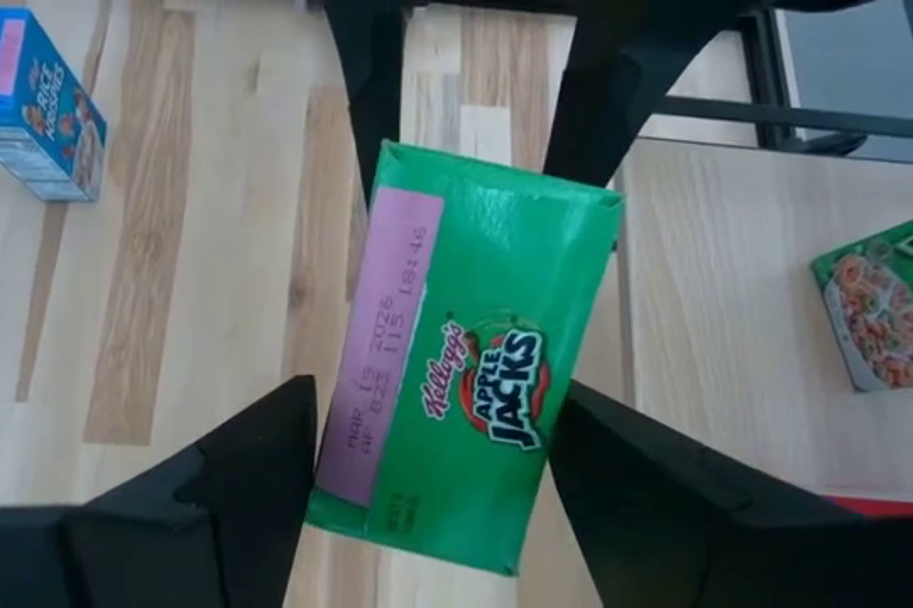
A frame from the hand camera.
Measure how far the pink date strip at (x=406, y=211) is from the gripper's fingertips. [cm] 4.0
what sideways move puts the gripper in line with the green cereal box at (x=489, y=233) (cm)? Count right as positive. 0.8
Tell me the distance from the viewpoint to the green cereal box at (x=489, y=233). [cm] 9.0
